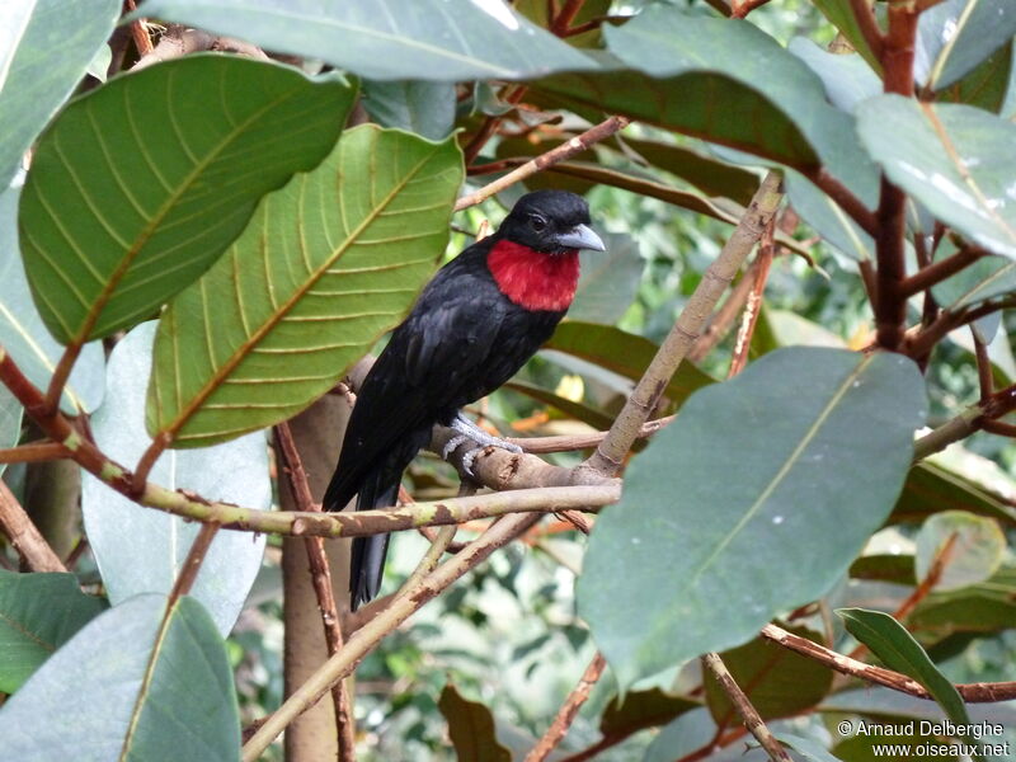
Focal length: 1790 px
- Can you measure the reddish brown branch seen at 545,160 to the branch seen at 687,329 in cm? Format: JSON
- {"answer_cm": 23.5}
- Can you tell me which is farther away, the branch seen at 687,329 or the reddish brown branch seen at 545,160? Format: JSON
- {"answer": "reddish brown branch"}
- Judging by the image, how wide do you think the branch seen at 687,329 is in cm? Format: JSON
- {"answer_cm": 1.5}
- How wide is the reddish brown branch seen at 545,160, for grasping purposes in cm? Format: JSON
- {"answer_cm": 0.9}
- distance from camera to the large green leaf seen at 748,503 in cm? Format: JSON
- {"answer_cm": 82.9}
